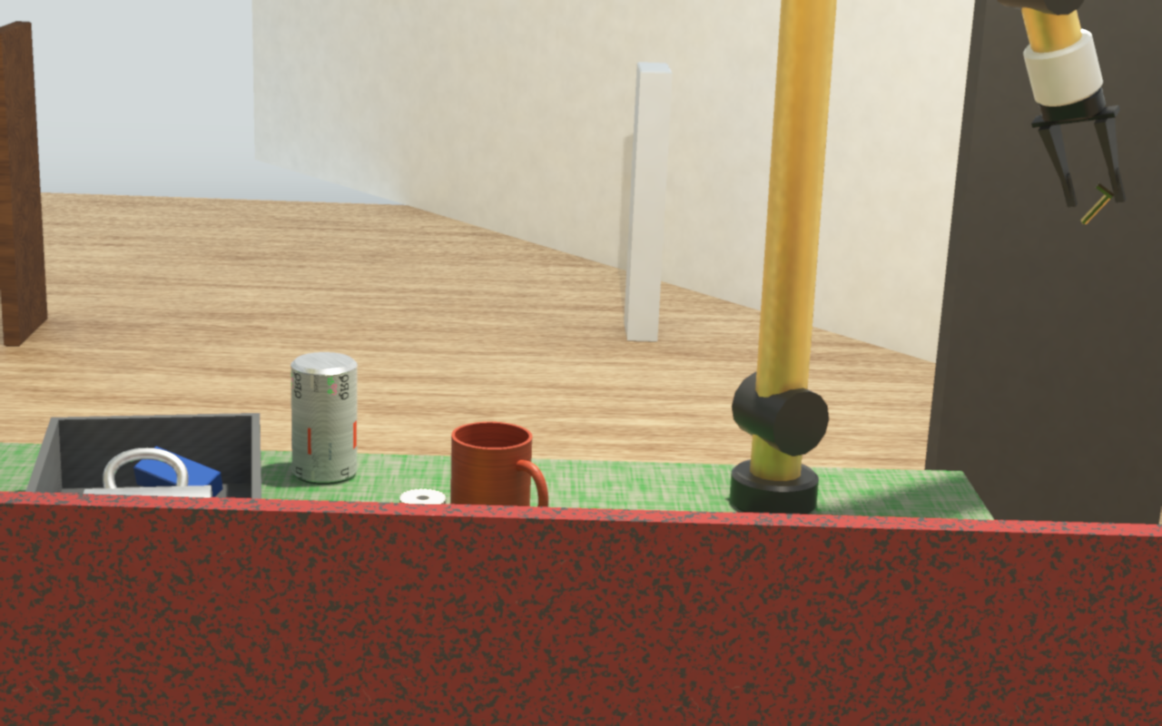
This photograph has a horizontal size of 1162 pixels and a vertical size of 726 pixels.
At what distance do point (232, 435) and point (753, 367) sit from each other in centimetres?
285.9

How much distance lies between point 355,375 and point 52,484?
0.309 metres

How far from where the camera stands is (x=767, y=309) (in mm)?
1640

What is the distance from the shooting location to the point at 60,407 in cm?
392.0

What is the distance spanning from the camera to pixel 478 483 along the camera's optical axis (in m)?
1.556

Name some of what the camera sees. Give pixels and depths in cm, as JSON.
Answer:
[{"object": "can", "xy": [323, 417], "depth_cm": 169.2}, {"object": "hex key", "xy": [1098, 204], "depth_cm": 181.4}]

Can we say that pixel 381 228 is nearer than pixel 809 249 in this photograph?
No

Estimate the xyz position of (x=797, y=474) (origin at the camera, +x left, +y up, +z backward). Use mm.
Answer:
(-215, -110, -1690)

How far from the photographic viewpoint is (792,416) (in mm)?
1649

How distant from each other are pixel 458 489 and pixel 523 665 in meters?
0.452

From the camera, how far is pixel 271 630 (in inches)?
44.09

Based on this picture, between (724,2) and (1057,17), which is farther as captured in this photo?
(724,2)

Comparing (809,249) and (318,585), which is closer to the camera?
(318,585)

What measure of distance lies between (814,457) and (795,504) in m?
2.150

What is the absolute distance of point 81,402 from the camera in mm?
3956

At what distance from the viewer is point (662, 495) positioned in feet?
5.669

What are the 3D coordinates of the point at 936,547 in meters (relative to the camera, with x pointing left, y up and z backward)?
(-0.232, -0.121, -1.113)

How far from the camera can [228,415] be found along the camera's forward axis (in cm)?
168.2
